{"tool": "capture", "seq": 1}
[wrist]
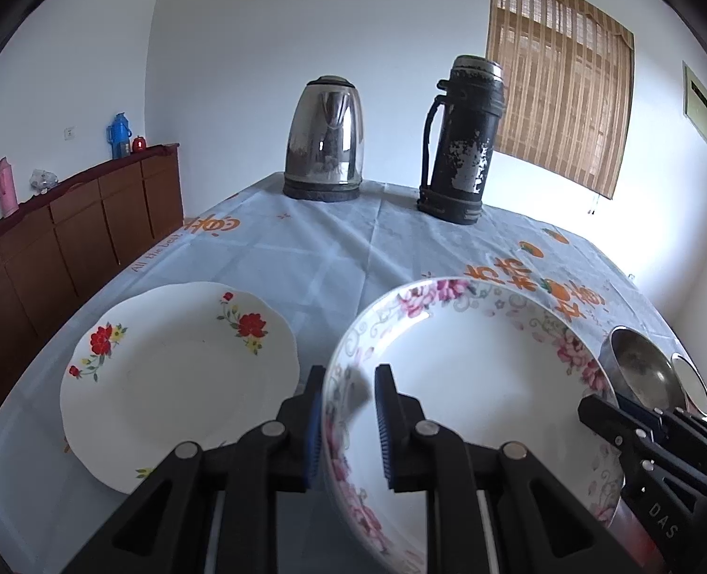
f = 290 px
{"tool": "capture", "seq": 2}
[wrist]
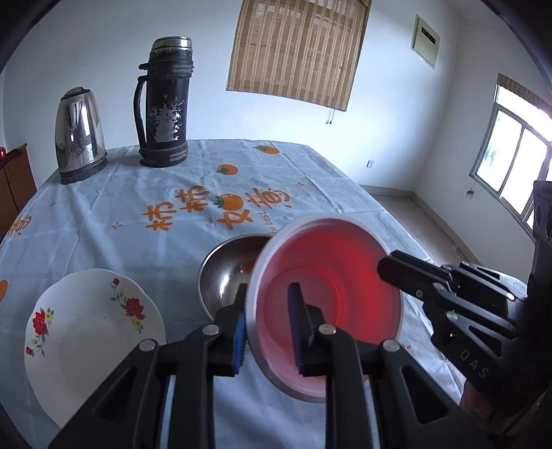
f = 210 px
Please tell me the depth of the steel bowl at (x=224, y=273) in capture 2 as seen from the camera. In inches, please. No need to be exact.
8

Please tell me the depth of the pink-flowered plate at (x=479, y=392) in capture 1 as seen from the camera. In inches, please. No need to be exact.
6

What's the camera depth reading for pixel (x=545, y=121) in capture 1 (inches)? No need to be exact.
52

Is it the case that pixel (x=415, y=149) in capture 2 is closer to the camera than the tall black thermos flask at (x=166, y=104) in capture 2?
no

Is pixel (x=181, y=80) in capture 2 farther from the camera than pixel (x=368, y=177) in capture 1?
no

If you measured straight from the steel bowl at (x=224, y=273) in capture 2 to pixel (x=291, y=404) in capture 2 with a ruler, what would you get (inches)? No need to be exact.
6

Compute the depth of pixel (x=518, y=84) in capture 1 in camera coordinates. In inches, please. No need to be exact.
49

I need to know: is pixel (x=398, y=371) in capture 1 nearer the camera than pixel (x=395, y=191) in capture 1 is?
yes

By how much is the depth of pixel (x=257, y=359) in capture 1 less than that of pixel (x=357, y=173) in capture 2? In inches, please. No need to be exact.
85

